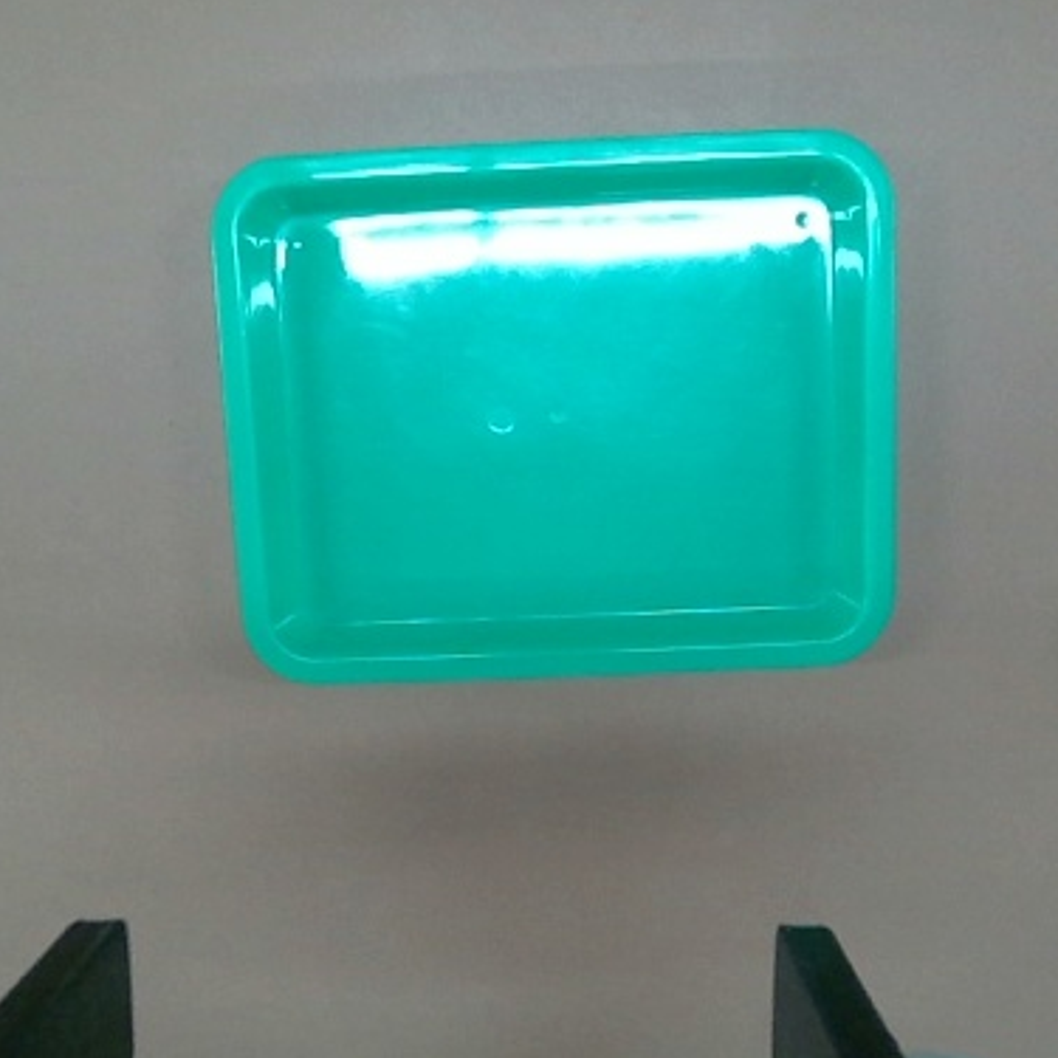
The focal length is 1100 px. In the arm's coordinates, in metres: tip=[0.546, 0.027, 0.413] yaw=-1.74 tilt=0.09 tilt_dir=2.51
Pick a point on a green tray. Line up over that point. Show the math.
Green tray: at (562, 390)
Where the gripper would land: (536, 525)
Offset right in the image ≈ 0.015 m
Offset up in the image ≈ 0.069 m
Image right, in the arm's axes = (cos(yaw), sin(yaw)) = (cos(-1.74), sin(-1.74)) = (-0.168, -0.986)
Image up, in the arm's axes = (-sin(yaw), cos(yaw)) = (0.986, -0.168)
Move = offset right · image right + offset up · image up = 0.015 · (-0.168, -0.986) + 0.069 · (0.986, -0.168) = (0.066, -0.026) m
Target = tip + move = (0.546, 0.027) + (0.066, -0.026) = (0.612, 0.001) m
Length of the move = √(0.066² + (-0.026)²) = 0.071 m
Already lined up (within 0.02 m)? 0.071 ≥ 0.02, so no
